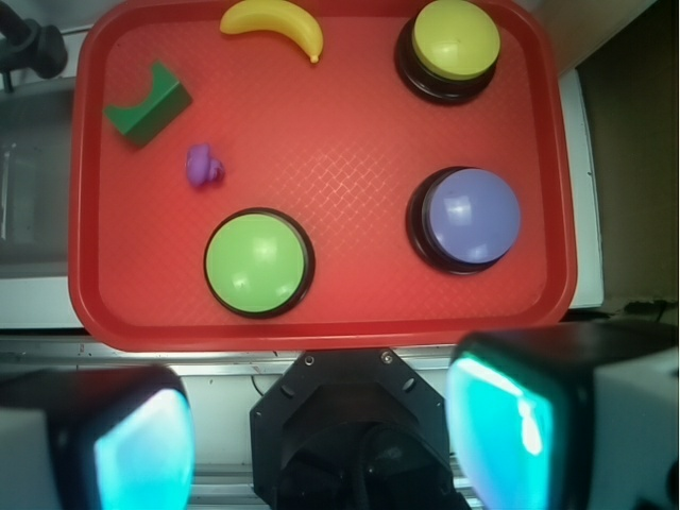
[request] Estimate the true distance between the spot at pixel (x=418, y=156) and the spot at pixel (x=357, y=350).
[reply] Approx. 16.6 centimeters.
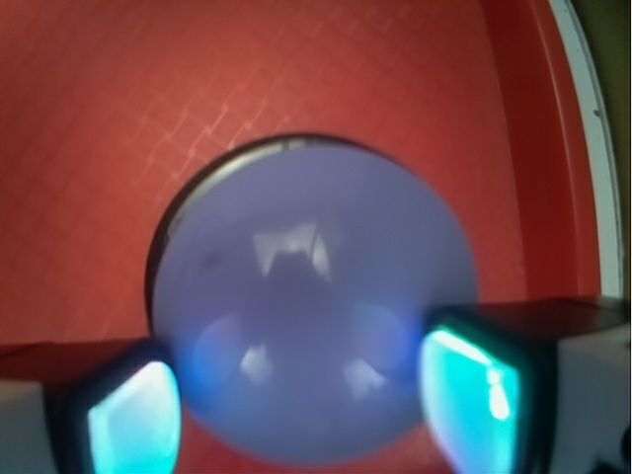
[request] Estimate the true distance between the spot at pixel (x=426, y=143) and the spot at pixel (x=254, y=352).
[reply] Approx. 8.2 centimeters.
